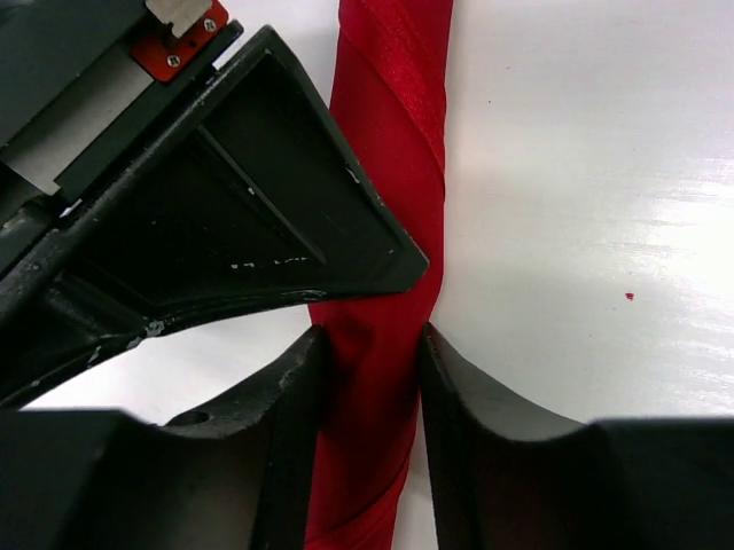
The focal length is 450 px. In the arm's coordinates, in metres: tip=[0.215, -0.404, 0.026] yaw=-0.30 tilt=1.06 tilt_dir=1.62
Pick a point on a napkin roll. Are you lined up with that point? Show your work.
Napkin roll: at (390, 172)
Spot straight below the gripper: (368, 333)
Gap right in the picture ≈ 0.018 m
Gap up in the picture ≈ 0.047 m
Picture right, in the arm's axes = (cos(yaw), sin(yaw)) = (cos(-0.30), sin(-0.30)) = (0.955, -0.296)
Picture up, in the arm's axes = (-sin(yaw), cos(yaw)) = (0.296, 0.955)
Move = gap right * picture right + gap up * picture up = 0.018 * (0.955, -0.296) + 0.047 * (0.296, 0.955) = (0.031, 0.040) m
Goal = tip + move = (0.215, -0.404) + (0.031, 0.040) = (0.246, -0.364) m
Distance to move = sqrt(0.031^2 + 0.040^2) = 0.051 m
Lined up (within 0.02 m)? 0.051 >= 0.02, so no
